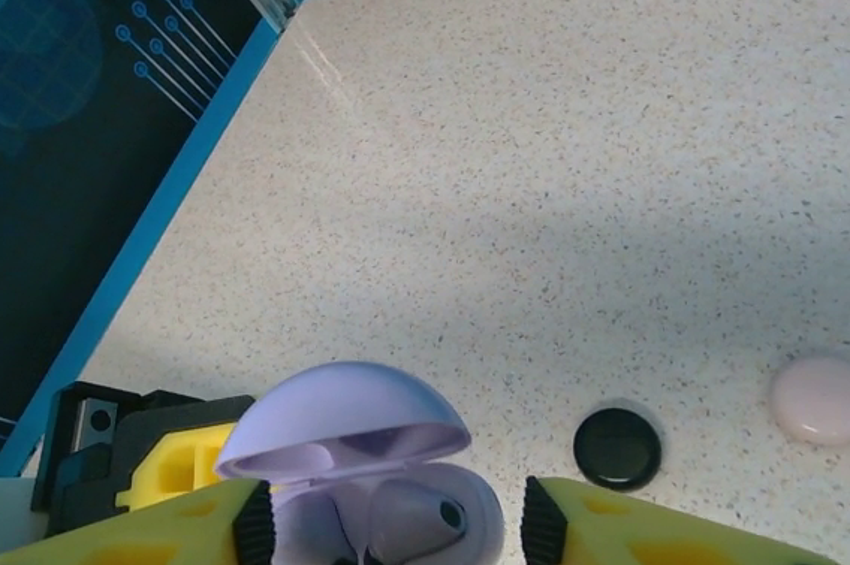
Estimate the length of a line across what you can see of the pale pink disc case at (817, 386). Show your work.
True size ≈ 4.6 cm
Opposite edges: (817, 356), (817, 443)
Size in pixels = 443 − 356 = 87 px
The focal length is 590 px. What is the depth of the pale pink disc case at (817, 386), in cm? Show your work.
Distance from the camera = focal length × true size ÷ size in pixels = 590 × 4.6 ÷ 87 = 31.2 cm
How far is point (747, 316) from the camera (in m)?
0.356
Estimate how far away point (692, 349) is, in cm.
36.1
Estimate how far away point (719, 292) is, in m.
0.370
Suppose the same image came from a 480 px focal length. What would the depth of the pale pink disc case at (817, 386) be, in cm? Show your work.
Distance from the camera = focal length × true size ÷ size in pixels = 480 × 4.6 ÷ 87 = 25.4 cm
